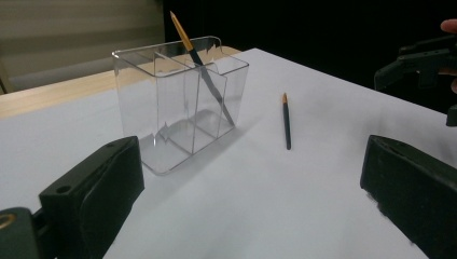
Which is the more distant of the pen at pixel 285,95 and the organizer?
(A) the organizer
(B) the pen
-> B
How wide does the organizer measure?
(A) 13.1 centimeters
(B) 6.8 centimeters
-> A
